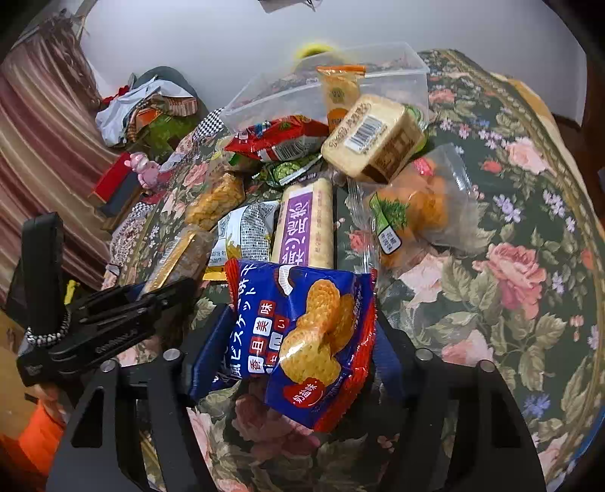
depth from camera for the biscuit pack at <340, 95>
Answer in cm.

Its depth is about 18.0cm.

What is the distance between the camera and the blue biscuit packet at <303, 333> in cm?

Approximately 8.6cm.

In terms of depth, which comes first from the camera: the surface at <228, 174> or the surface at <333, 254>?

Looks like the surface at <333, 254>.

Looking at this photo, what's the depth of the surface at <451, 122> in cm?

It's roughly 19.1cm from the lens.

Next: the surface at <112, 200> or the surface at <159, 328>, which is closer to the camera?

The surface at <159, 328> is nearer.

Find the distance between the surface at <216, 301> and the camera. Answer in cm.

Maybe 18.7cm.

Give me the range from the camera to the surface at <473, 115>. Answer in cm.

Around 18.1cm.

